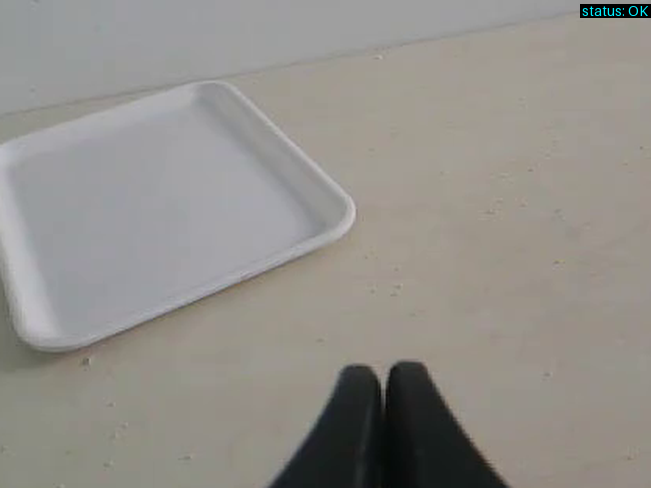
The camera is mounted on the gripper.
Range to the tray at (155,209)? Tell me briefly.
51.3 centimeters or so.
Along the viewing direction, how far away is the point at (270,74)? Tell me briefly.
Somewhere near 66.7 centimeters.
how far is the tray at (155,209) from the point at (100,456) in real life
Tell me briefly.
19.4 centimeters
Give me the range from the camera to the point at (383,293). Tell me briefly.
Roughly 41.4 centimeters.
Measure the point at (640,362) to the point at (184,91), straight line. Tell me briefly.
About 42.6 centimeters.
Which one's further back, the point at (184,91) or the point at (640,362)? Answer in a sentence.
I'd go with the point at (184,91).
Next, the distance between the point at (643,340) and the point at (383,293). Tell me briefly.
Around 13.4 centimeters.
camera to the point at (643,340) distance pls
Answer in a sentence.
Its depth is about 35.8 centimeters.
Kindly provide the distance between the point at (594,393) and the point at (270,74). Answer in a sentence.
My estimate is 42.6 centimeters.
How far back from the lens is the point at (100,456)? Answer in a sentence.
The depth is 35.7 centimeters.
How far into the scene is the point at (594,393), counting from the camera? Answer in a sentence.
That's 33.8 centimeters.
